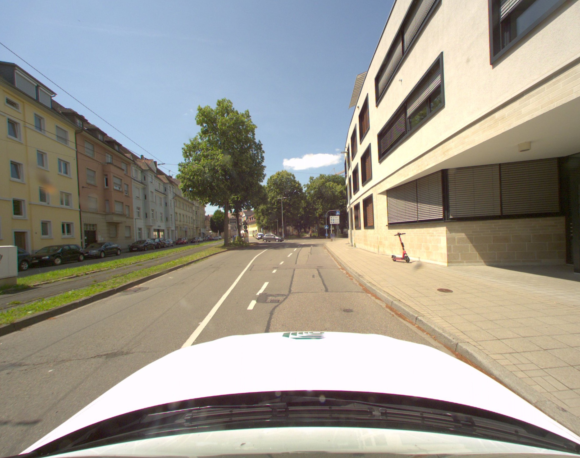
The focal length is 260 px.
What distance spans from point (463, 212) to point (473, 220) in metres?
0.39

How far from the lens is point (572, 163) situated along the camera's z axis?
25.6ft

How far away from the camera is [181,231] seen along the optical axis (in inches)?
2798

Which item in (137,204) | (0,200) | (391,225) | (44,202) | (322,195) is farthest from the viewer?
(322,195)

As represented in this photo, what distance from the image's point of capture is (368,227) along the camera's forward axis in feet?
55.2

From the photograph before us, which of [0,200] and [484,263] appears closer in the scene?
[484,263]

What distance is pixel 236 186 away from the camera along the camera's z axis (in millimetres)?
29677

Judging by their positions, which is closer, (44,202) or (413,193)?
(413,193)

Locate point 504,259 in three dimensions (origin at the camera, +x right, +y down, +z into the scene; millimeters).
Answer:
(7084, 993, 8153)

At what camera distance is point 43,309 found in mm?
5879

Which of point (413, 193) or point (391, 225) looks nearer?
point (413, 193)

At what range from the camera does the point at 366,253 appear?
49.5 feet

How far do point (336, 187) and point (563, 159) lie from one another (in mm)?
68791

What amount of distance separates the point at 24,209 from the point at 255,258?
20.2 metres

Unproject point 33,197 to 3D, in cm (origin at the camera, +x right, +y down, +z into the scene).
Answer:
(-2150, -260, 2257)

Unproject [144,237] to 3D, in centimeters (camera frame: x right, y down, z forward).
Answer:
(-2502, 145, 4546)

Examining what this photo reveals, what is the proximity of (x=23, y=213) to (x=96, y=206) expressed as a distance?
1003cm

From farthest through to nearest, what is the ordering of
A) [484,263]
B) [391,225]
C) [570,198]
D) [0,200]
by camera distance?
[0,200] > [391,225] > [484,263] > [570,198]

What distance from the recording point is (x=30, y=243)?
21995mm

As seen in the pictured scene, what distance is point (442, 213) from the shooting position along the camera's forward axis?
8.89 m

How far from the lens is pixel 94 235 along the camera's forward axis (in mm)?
30986

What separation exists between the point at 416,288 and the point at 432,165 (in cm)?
450

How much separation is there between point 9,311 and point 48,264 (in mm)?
15754
